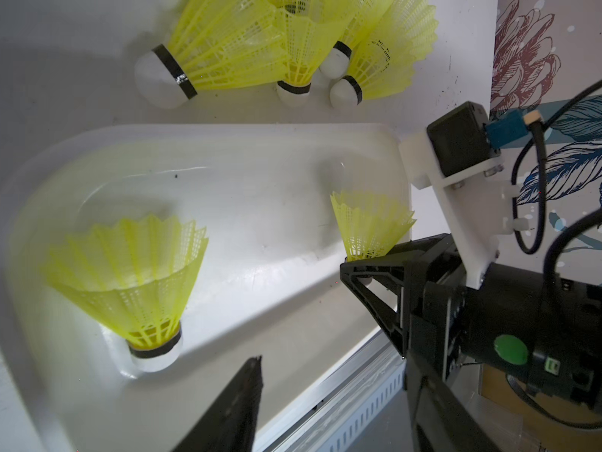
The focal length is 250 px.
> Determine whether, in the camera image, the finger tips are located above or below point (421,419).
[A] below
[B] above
B
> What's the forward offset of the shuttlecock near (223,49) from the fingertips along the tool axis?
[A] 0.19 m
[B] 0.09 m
B
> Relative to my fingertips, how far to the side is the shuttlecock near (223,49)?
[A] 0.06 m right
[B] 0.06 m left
B
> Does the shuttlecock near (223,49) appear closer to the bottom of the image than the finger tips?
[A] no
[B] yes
A
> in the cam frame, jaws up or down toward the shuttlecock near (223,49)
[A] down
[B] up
B
